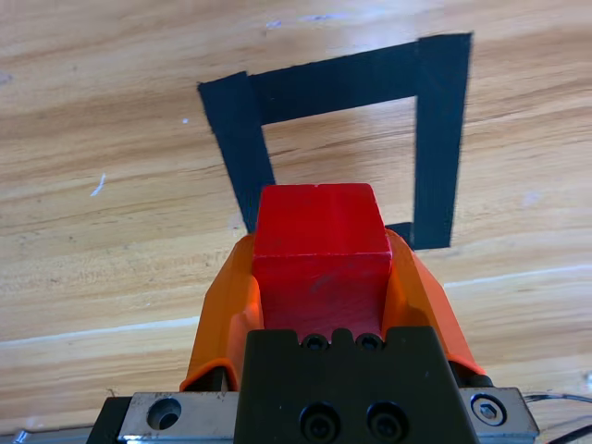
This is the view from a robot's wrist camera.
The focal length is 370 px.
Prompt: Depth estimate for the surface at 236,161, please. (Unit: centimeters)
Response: From where the picture was taken, the surface at 236,161 is about 15.8 centimeters away.

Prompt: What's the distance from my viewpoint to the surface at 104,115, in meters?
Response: The estimated depth of the surface at 104,115 from the camera is 0.145 meters.

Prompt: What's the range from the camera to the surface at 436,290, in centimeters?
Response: In camera coordinates, the surface at 436,290 has a depth of 10.2 centimeters.

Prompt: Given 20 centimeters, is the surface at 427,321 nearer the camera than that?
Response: yes

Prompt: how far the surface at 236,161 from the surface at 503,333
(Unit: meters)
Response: From the surface at 236,161 to the surface at 503,333 it is 0.204 meters.

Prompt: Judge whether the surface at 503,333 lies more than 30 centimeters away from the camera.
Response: no

